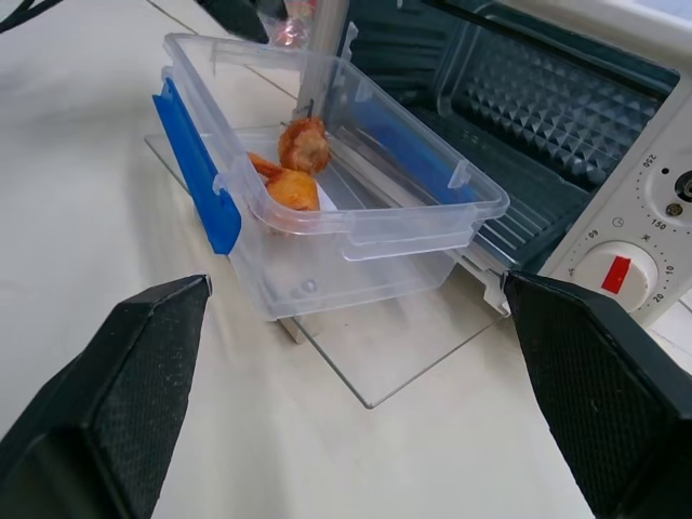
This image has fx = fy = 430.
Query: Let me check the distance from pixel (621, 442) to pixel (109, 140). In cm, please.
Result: 37.8
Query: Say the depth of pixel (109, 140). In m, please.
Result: 0.340
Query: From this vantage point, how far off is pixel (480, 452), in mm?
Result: 204
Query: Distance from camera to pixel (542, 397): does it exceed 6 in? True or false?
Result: false
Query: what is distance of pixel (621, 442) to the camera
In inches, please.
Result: 2.5
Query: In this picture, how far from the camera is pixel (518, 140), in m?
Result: 0.437
